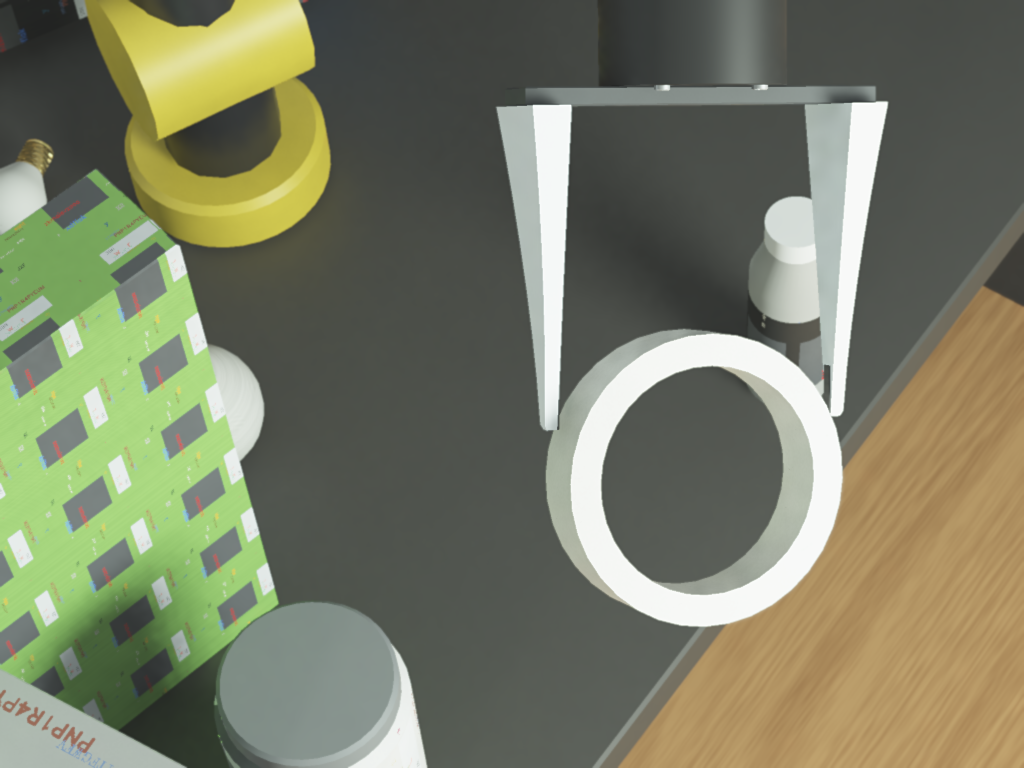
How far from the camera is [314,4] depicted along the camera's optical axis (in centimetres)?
144.4

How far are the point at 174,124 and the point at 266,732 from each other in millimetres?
369

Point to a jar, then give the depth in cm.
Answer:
[315,693], 103.6 cm

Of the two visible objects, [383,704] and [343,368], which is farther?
[343,368]

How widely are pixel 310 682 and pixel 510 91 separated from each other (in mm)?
329

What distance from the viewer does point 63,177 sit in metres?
1.384

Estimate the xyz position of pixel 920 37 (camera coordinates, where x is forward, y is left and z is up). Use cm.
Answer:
(140.6, -22.9, 19.4)

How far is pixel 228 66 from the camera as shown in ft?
4.114

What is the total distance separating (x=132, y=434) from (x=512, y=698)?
0.253m

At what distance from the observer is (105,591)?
110.7 cm

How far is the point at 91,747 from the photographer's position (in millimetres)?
954

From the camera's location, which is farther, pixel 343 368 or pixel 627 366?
pixel 343 368

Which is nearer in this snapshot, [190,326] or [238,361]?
[190,326]

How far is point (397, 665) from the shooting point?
1042 mm

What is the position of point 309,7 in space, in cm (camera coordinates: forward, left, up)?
(144.3, 11.6, 21.7)

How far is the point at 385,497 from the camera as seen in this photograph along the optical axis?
1.259 meters

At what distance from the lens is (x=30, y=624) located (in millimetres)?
1081

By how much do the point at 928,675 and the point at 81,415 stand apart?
101.5 centimetres

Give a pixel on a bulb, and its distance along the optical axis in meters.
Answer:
[23,184], 1.338 meters
